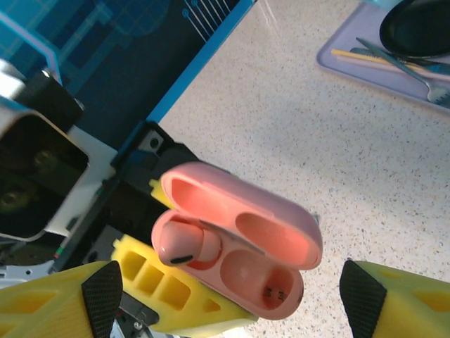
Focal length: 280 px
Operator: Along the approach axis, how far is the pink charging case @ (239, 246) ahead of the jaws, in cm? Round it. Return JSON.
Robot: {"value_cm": 1}
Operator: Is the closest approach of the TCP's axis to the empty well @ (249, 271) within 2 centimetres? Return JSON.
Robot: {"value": true}
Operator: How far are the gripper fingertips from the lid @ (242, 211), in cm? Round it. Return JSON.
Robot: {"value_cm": 2}
